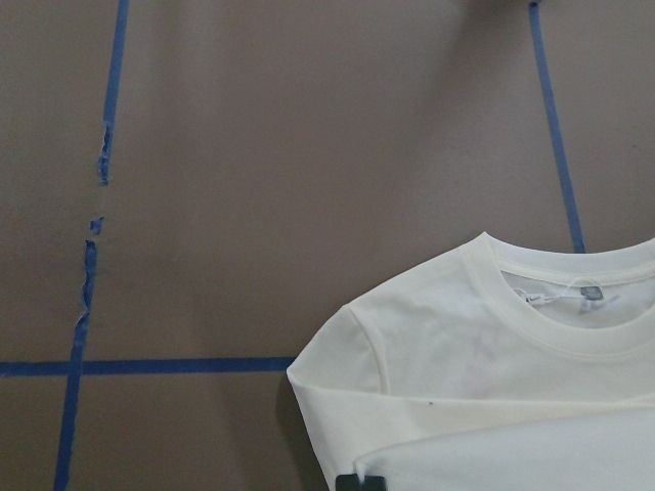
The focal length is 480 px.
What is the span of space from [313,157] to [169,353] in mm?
198

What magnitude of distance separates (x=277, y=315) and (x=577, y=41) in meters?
0.40

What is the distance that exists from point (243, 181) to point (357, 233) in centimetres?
10.6

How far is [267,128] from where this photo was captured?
41.7cm

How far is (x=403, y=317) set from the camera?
370 millimetres

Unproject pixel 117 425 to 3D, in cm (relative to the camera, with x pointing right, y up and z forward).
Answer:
(-15.0, -12.6, 33.7)

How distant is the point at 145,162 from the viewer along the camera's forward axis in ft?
1.31

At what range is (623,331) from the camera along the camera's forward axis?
37.8cm

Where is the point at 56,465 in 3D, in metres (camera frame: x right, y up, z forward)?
(-0.187, -0.150, 0.327)

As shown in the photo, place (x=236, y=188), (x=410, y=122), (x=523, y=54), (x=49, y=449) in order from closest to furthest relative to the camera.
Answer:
(x=49, y=449), (x=236, y=188), (x=410, y=122), (x=523, y=54)

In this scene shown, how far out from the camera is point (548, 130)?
0.43 meters

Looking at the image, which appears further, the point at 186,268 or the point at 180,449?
the point at 186,268

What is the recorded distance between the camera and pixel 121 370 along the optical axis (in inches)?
13.74

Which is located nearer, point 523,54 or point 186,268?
point 186,268

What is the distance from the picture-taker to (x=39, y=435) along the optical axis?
332 millimetres

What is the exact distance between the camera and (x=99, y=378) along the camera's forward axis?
1.136 feet

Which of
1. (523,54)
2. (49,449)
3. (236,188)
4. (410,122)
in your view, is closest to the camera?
(49,449)

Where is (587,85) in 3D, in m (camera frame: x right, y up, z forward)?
(0.247, 0.155, 0.451)

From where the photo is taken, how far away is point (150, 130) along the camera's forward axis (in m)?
0.41

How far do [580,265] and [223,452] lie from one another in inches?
12.46

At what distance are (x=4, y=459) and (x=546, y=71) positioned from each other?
54.9 centimetres

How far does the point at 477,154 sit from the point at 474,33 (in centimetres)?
13.3

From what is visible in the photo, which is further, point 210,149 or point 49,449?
point 210,149
